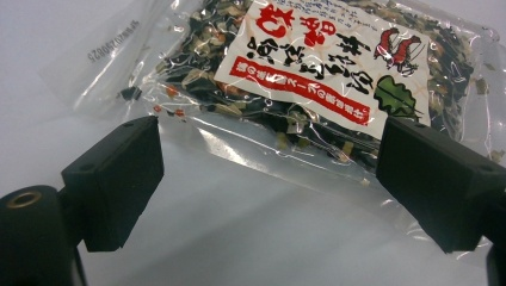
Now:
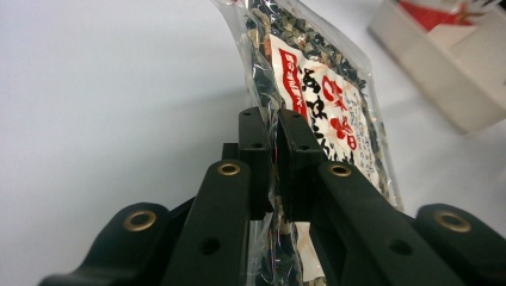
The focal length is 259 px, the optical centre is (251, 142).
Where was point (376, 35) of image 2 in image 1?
out of view
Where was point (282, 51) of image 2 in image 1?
moved
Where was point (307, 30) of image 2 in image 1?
moved
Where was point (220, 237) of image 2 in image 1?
on the gripper
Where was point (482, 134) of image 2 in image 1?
out of view
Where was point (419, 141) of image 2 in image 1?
out of view
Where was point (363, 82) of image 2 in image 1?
out of view
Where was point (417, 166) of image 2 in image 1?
out of view
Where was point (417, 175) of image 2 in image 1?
out of view
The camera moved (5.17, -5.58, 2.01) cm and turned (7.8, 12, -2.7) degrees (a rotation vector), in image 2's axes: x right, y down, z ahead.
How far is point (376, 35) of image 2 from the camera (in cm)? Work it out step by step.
Same point in image 1: out of view, so can't triangulate
Estimated depth: about 37.8 cm
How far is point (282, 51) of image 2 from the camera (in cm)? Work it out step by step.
Same point in image 1: it moved, so can't triangulate
Estimated depth: about 13.5 cm
